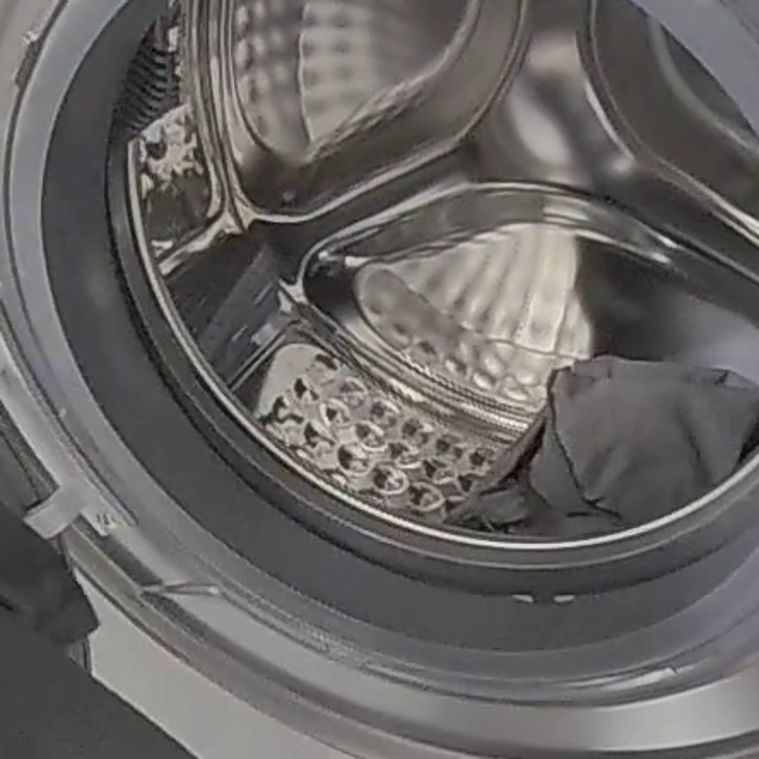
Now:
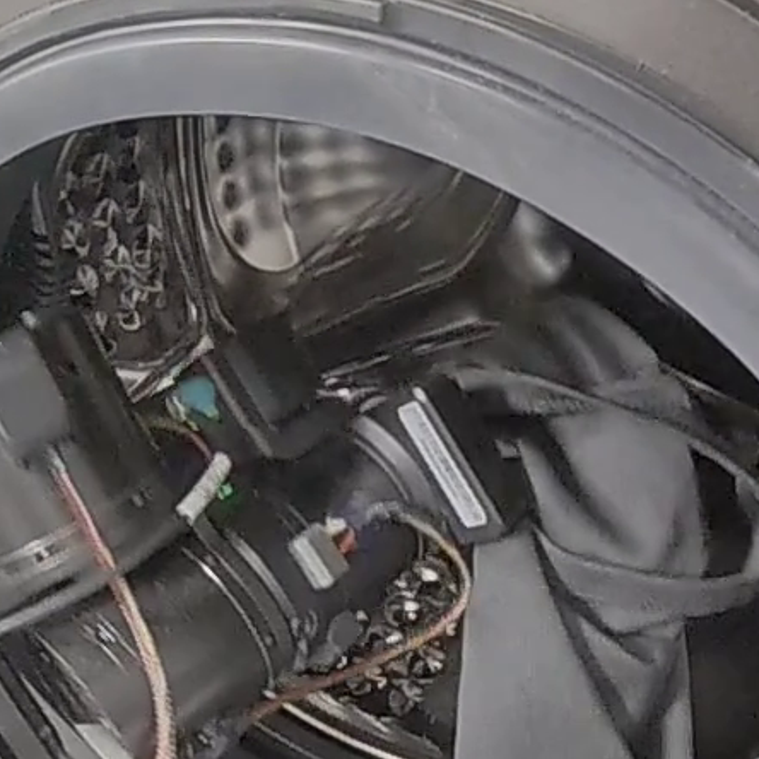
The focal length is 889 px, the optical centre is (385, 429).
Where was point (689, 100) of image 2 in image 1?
out of view
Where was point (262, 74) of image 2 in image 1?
out of view
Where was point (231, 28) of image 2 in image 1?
out of view
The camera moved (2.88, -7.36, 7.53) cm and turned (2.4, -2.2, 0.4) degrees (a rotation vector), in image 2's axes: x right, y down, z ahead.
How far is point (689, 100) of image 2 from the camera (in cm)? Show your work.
In image 1: out of view, so can't triangulate
Depth by eye ≈ 11.3 cm
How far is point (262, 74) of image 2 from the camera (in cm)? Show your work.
In image 1: out of view, so can't triangulate
Depth by eye ≈ 13.2 cm
